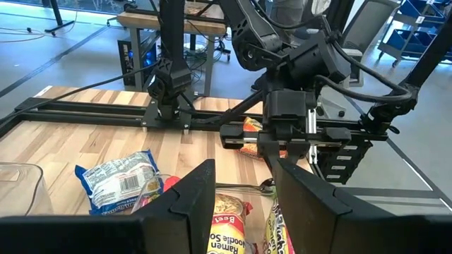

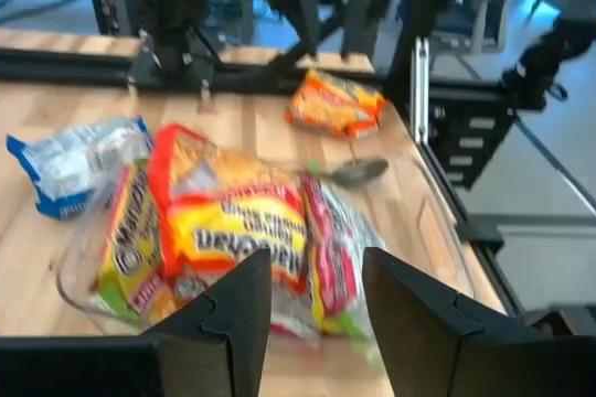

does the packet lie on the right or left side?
left
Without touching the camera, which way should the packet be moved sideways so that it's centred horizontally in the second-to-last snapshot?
right
